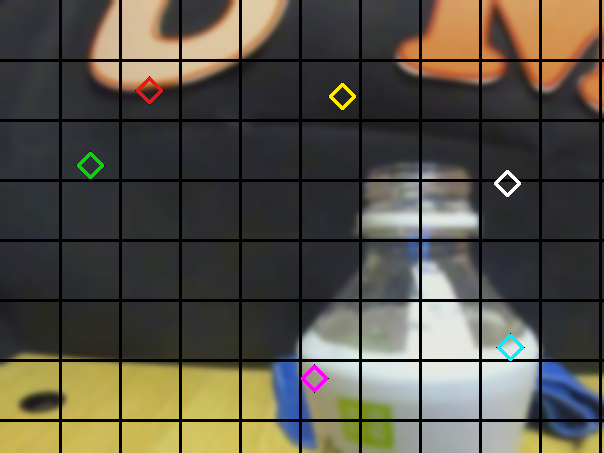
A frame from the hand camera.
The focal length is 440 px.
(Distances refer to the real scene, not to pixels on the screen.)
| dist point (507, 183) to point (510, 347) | 0.404m |
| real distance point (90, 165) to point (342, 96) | 0.303m |
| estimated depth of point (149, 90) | 0.477m |
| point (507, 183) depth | 0.429m |
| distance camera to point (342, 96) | 0.444m |
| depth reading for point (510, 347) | 0.075m |
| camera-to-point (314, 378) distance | 0.083m |
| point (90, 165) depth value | 0.488m |
